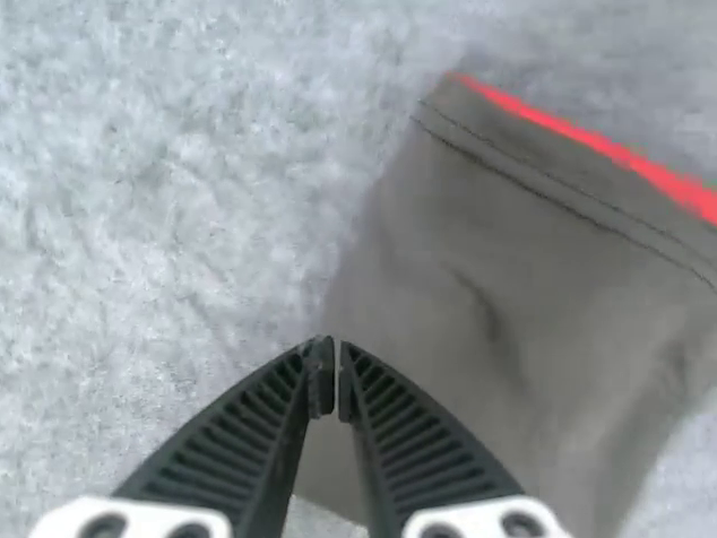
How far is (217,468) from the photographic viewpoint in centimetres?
8.7

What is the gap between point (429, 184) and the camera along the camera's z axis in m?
0.202

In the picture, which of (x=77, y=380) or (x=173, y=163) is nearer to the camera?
(x=173, y=163)

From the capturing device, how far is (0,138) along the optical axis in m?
0.191

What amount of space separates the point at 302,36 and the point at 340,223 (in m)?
0.070

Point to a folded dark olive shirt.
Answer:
(518,324)

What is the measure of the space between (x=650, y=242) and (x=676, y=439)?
0.119 metres

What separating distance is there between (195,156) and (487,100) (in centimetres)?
11.3

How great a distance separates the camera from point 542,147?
191 millimetres

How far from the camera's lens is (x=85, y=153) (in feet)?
0.636

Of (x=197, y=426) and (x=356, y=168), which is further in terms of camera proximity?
(x=356, y=168)

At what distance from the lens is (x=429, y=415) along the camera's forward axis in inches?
3.99

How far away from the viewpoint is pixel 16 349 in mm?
217

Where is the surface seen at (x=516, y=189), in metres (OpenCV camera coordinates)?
(0.061, -0.031, 0.197)

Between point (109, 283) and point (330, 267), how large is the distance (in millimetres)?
90

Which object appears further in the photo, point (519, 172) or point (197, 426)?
point (519, 172)

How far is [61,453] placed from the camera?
23.2cm

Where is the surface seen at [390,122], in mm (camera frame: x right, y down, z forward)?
(12, -56, 196)

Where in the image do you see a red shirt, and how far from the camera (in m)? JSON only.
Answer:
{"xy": [586, 139], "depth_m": 0.195}
